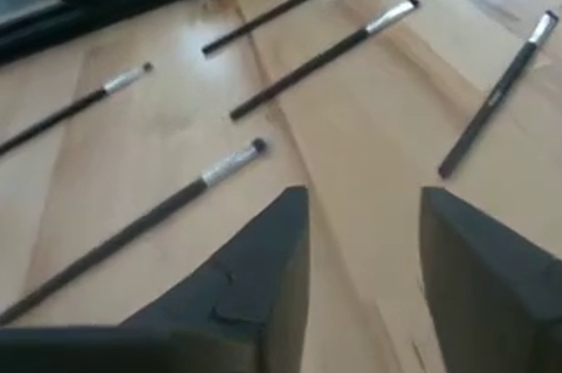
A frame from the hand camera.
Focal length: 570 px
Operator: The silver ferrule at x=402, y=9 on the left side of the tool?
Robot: no
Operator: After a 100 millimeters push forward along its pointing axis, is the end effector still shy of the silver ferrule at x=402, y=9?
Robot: yes
